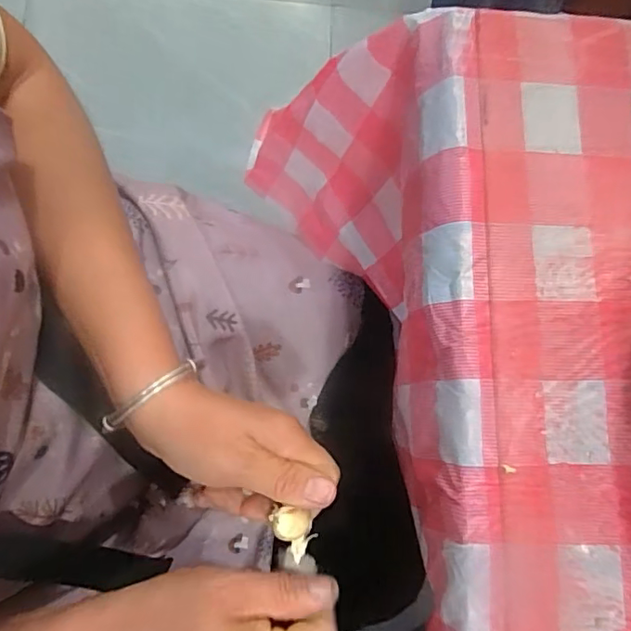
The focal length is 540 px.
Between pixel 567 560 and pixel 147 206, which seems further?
pixel 147 206

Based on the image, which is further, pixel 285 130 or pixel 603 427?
pixel 285 130

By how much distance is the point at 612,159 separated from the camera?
0.27 m

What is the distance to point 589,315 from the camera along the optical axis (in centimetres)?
25.2

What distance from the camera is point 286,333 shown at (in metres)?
0.46

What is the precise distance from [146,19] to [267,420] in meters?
1.06

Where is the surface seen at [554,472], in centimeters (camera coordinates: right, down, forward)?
(10.5, 6.9, 23.7)

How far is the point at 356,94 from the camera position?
13.78 inches

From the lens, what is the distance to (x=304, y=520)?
0.955 feet

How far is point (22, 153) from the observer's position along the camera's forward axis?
29.0 cm

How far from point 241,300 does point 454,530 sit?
0.27 meters

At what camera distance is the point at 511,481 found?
234 mm

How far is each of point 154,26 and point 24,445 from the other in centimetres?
101.7

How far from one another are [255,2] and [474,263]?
1073 millimetres

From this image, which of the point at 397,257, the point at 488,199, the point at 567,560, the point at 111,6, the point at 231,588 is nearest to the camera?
the point at 567,560

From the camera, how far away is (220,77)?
1062mm

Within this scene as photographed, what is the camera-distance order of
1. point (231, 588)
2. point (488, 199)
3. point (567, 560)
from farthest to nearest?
point (231, 588) → point (488, 199) → point (567, 560)

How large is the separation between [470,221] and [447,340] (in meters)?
0.06

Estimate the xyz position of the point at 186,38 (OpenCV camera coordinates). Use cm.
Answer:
(-25.6, -54.9, 106.8)

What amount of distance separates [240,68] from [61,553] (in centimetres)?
97.2

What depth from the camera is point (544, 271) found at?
0.834 ft

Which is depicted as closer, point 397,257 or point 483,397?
point 483,397

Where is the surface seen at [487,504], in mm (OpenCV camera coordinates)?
(74, 81, 232)
